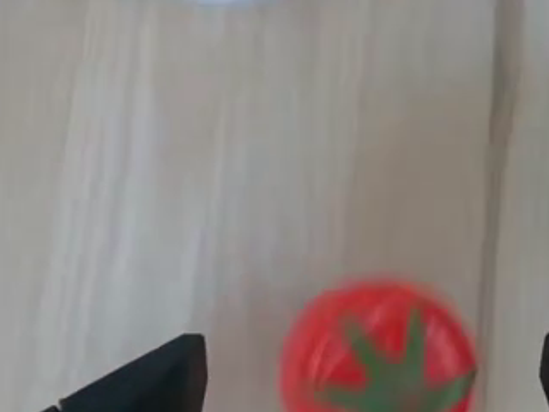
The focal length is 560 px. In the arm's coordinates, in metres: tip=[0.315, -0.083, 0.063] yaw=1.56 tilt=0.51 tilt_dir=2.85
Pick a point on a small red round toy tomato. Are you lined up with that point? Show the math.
Small red round toy tomato: at (380, 357)
Spot straight below the gripper: (355, 359)
Offset right in the picture ≈ 0.006 m
Offset up in the picture ≈ 0.000 m
Picture right, in the arm's axes = (cos(yaw), sin(yaw)) = (cos(1.56), sin(1.56)) = (0.011, 1.000)
Picture up, in the arm's axes = (-sin(yaw), cos(yaw)) = (-1.000, 0.011)
Move = offset right × picture right + offset up × picture up = 0.006 × (0.011, 1.000) + 0.000 × (-1.000, 0.011) = (0.000, 0.006) m
Target = tip + move = (0.315, -0.083) + (0.000, 0.006) = (0.315, -0.077) m
Length of the move = √(0.000² + 0.006²) = 0.006 m
Lined up (within 0.02 m)? 0.006 < 0.02, so yes
